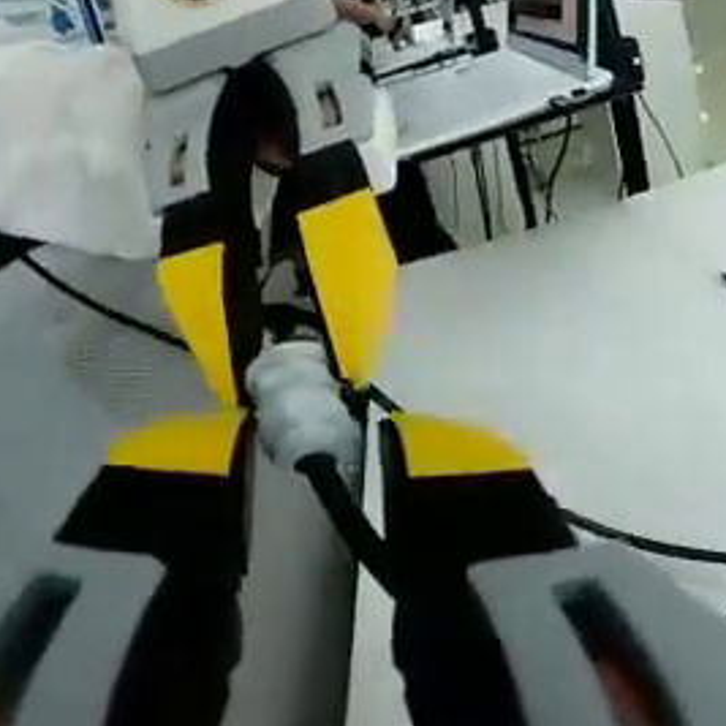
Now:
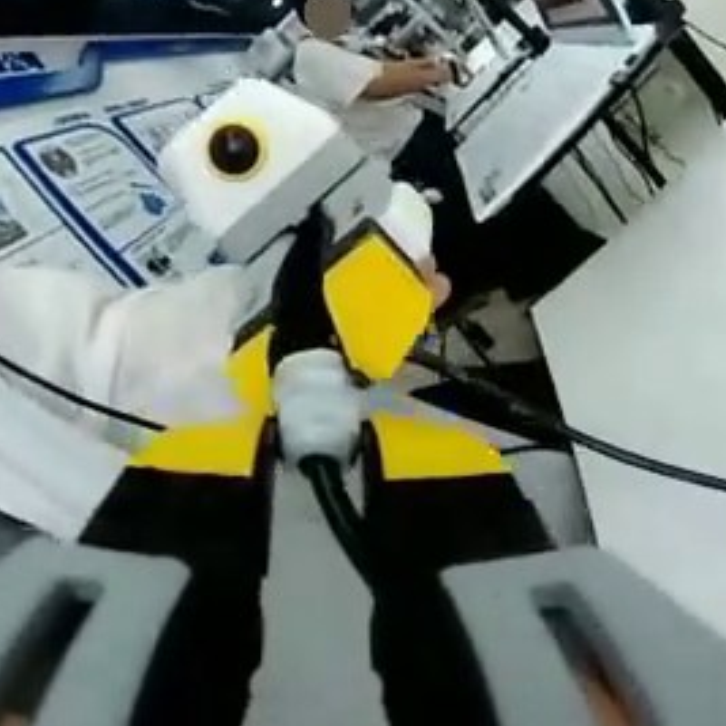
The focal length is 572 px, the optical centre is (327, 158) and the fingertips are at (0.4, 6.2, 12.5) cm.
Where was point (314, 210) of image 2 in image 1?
[258, 61]
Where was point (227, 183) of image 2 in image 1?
[172, 3]
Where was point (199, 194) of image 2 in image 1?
[135, 3]
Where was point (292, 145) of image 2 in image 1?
out of view
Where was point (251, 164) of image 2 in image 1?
out of view
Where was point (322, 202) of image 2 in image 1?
[271, 55]
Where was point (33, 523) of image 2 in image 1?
out of view
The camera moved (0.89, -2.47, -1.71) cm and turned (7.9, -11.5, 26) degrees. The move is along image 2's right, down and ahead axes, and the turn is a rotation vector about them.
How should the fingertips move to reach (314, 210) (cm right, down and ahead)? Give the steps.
Same point in image 1: (258, 61)
Lens distortion: small
Without the rotation = (258, 61) rotated by (-7.9, 11.5, -26) degrees = (352, 153)
Shift in y = 153 - 210 = -57 px
Pixels from centre = 153 - 158 = -5 px
Depth = (focal length * move down - pixels from centre * move ahead) / shift = (572 * (-2.47) - (-5) * (-1.71)) / (-57) = (-1412.84 - 8.55) / (-57) = -1421.39 / (-57) = 24.9 cm
Right of the camera = (x - centre x) * depth / focal length = (314 - 327) * 24.9 / 572 = -0.6 cm
Down from the camera = (y - centre y) * depth / focal length = (210 - 158) * 24.9 / 572 = 2.3 cm
From the fingertips = (right, down, depth) - fingertips = (-0.6, 2.3, 24.9) - (0.4, 6.2, 12.5) = (-1.0, -3.9, 12.4) cm
Between the fingers? no
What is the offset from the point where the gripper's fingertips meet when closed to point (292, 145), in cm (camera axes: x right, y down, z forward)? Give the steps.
Same point in image 1: out of view, so can't triangulate
Depth ~ 23.9 cm
Right of the camera = (x - centre x) * depth / focal length = (292 - 327) * 23.9 / 572 = -1.5 cm
Down from the camera = (y - centre y) * depth / focal length = (145 - 158) * 23.9 / 572 = -0.5 cm
From the fingertips = (right, down, depth) - fingertips = (-1.5, -0.5, 23.9) - (0.4, 6.2, 12.5) = (-1.9, -6.7, 11.4) cm
Between the fingers? no
